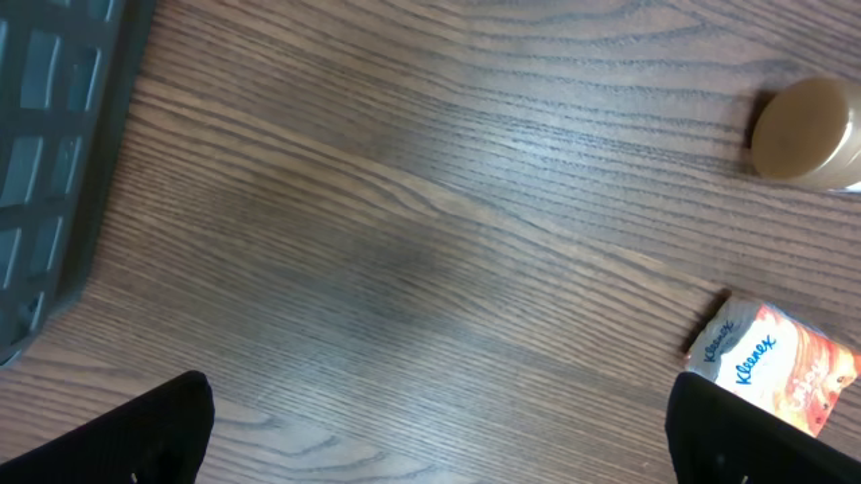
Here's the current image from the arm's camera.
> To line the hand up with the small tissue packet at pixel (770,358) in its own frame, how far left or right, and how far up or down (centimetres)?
You'd move 17.2 cm to the right and 7.7 cm down.
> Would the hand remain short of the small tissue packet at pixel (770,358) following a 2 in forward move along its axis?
Yes
